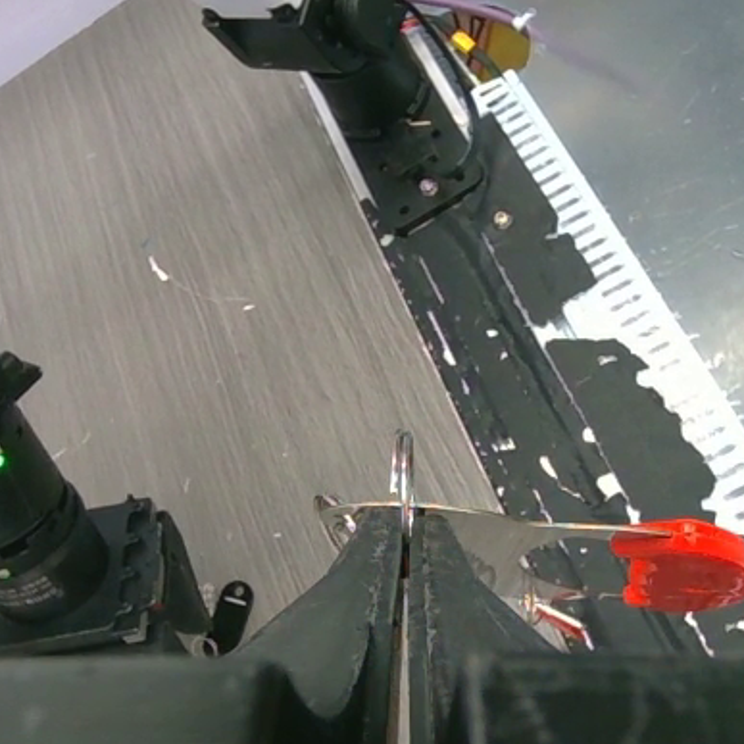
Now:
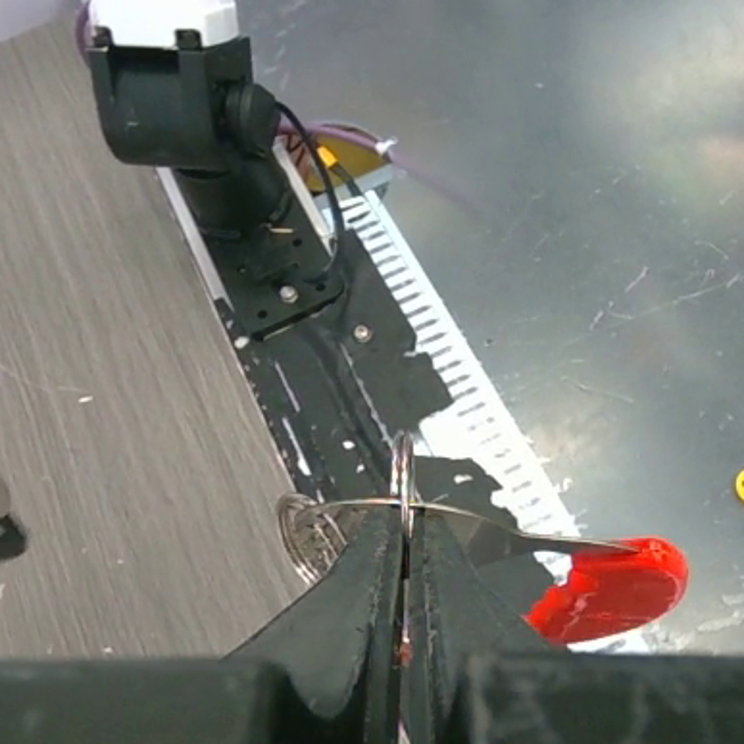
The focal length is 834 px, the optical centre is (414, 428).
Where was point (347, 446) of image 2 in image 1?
[490, 335]
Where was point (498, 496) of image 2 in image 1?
[644, 376]
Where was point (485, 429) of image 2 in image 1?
[630, 308]
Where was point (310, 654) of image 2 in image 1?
on the gripper
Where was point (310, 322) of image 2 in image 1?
[451, 213]
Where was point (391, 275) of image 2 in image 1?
[531, 157]
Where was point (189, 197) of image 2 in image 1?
[331, 100]
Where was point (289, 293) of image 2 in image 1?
[429, 186]
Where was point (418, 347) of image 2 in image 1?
[559, 228]
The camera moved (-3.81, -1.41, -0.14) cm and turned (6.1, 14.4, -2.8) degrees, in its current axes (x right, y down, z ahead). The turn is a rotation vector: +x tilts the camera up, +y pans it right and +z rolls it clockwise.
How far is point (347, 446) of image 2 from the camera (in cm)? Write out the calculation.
Same point in image 1: (490, 335)
Lens distortion: small
With the camera's turn undone = (490, 335) rotated by (-6.1, -14.4, 2.8) degrees = (281, 423)
Parallax in x = 281 - 347 = -66 px
Pixels from centre = 281 - 414 = -133 px
Depth = (focal length × move right - pixels from centre × move ahead) / parallax = (834 × (-3.81) - (-133) × (-0.14)) / (-66) = (-3177.54 - 18.62) / (-66) = -3196.16 / (-66) = 48.4 cm
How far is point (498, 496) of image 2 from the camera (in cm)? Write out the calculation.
Same point in image 1: (644, 376)
Lens distortion: small
With the camera's turn undone = (644, 376) rotated by (-6.1, -14.4, 2.8) degrees = (429, 471)
Parallax in x = 429 - 498 = -69 px
Pixels from centre = 429 - 414 = 15 px
Depth = (focal length × move right - pixels from centre × move ahead) / parallax = (834 × (-3.81) - 15 × (-0.14)) / (-69) = (-3177.54 - (-2.1)) / (-69) = -3175.44 / (-69) = 46.0 cm
